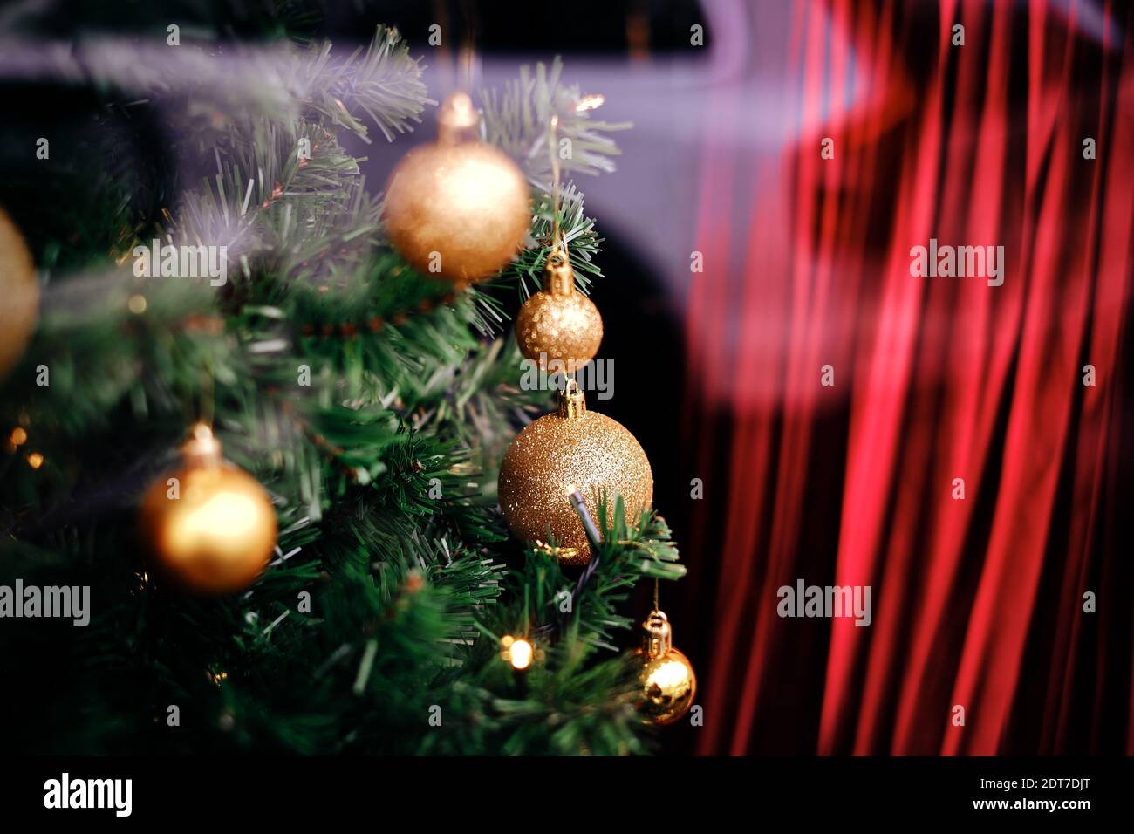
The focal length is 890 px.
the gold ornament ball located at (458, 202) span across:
6 cm
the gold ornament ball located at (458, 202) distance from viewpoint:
35 cm
